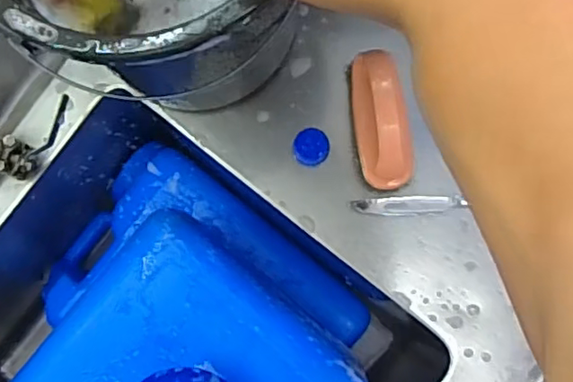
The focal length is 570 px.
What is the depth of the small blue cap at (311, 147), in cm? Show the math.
Edge pixels: (311, 127), (311, 167)
Actual size ≈ 4.4 cm
Size in pixels = 167 − 127 = 40 px
Distance from the camera = focal length × actual size ÷ size in pixels = 570 × 4.4 ÷ 40 = 62.7 cm
